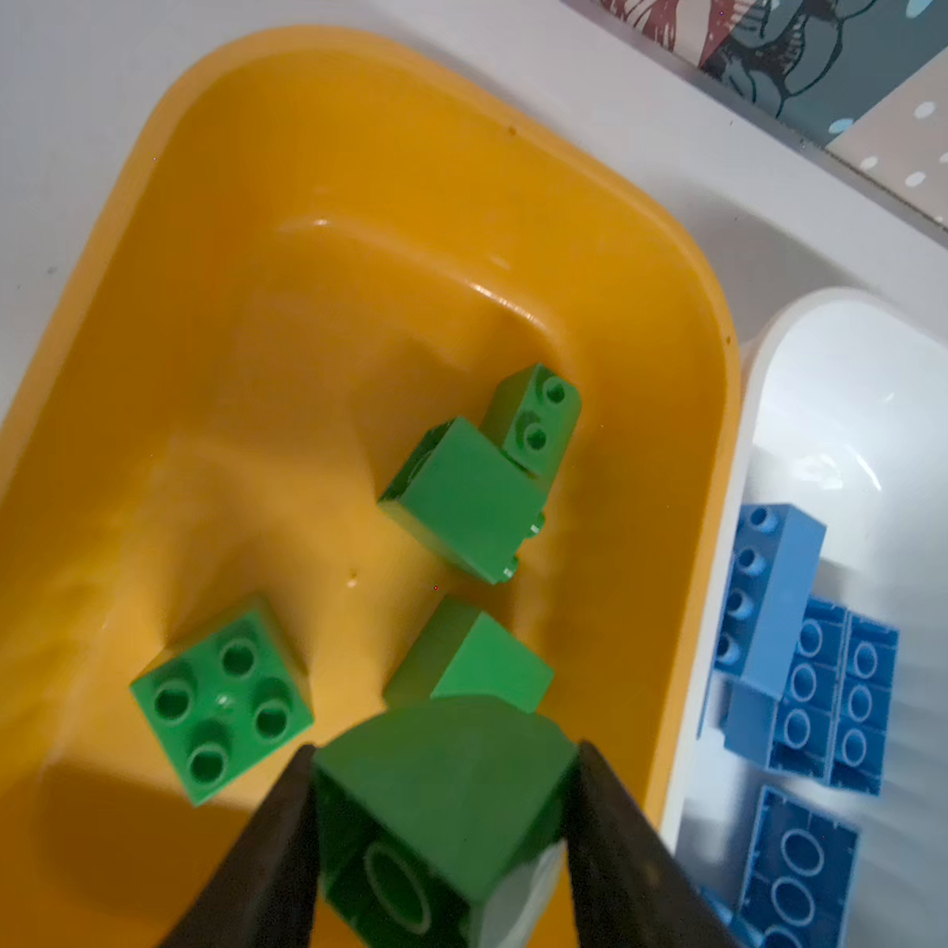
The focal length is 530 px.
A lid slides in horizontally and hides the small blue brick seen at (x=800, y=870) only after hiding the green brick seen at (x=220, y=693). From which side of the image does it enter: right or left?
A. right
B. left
B. left
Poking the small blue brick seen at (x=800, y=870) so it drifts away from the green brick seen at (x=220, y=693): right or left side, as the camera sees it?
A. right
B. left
B. left
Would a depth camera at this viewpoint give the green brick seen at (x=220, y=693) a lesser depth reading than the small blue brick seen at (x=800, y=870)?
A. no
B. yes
B. yes
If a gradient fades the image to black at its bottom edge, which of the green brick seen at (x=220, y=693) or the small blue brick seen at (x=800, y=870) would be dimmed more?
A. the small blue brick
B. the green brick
A. the small blue brick
